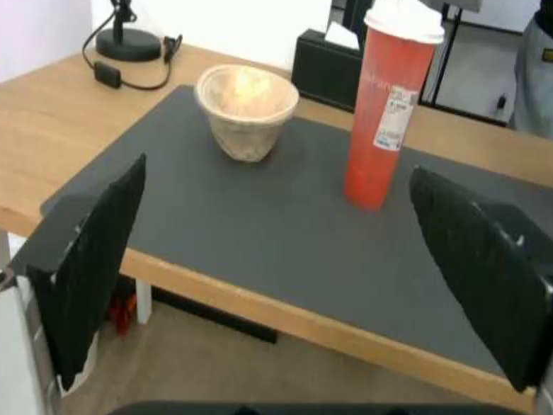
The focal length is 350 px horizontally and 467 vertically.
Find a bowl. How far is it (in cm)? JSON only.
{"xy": [247, 102], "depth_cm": 57.3}
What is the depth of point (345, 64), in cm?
71.4
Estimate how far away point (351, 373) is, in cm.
132.3
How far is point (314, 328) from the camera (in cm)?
30.8
